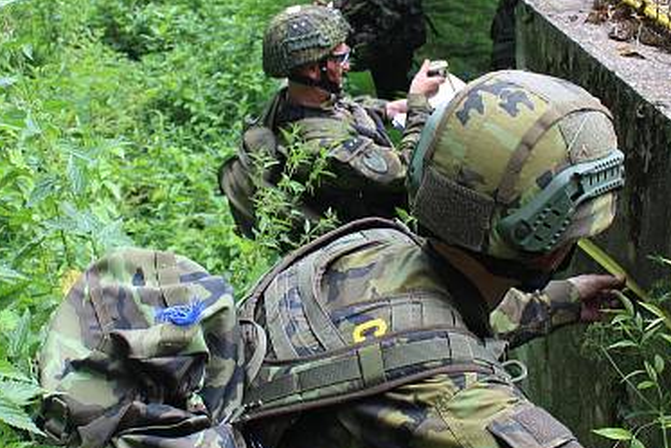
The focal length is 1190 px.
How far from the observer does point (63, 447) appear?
7.06ft

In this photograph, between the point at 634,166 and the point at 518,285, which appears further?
the point at 634,166

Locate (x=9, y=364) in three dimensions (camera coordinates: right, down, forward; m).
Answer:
(-0.59, 0.26, 2.16)

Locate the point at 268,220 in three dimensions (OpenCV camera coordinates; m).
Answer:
(-0.24, -0.01, 4.34)

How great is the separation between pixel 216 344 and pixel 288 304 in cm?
28

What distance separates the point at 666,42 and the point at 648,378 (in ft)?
3.50

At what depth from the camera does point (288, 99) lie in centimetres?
504

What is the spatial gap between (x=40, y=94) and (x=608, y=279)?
13.4ft

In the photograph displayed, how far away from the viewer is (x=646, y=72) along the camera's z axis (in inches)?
136

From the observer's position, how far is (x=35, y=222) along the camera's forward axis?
3.14 m

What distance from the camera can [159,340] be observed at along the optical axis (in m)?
2.13

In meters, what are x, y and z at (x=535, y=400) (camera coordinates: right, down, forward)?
(0.69, 0.61, 4.17)

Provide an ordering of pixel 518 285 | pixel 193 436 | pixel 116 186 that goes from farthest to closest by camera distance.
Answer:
1. pixel 116 186
2. pixel 518 285
3. pixel 193 436

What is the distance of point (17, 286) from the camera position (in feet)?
9.07

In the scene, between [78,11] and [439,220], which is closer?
[439,220]

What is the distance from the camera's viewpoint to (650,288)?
10.7ft

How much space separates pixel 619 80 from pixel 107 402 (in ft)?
6.34

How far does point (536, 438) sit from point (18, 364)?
1003 millimetres

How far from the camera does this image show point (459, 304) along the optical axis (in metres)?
2.48

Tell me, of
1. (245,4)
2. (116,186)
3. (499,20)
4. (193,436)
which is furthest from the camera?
(245,4)

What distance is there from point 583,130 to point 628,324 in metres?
0.94

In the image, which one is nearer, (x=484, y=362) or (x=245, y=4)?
(x=484, y=362)

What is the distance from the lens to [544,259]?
8.04 ft
